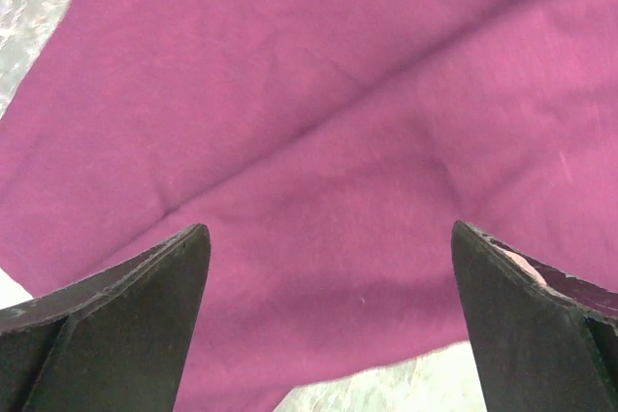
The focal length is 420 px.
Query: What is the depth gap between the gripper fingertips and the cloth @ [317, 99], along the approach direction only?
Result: 12.9 centimeters.
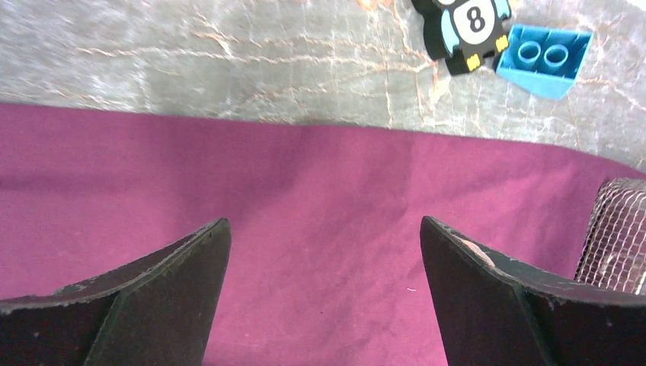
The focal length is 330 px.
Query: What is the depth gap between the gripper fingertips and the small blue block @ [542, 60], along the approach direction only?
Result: 12.1 centimeters.
